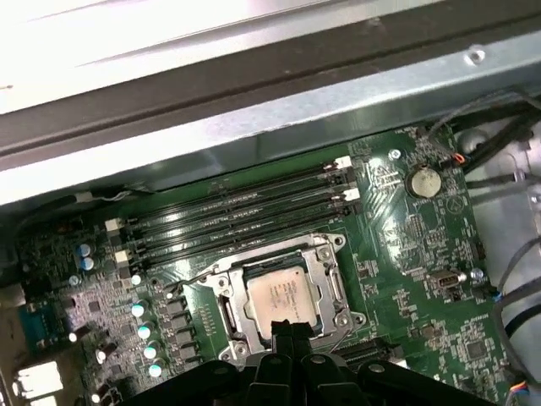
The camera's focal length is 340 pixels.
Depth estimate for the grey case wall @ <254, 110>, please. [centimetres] around 7.4 centimetres
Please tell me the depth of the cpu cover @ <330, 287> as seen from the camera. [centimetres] around 22.0 centimetres
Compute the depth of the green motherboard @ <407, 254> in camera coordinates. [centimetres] around 22.8 centimetres
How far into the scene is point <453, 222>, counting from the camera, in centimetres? around 22.9 centimetres
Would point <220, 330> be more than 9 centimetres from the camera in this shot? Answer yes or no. yes
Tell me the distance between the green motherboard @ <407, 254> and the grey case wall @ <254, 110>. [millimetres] around 190 millimetres
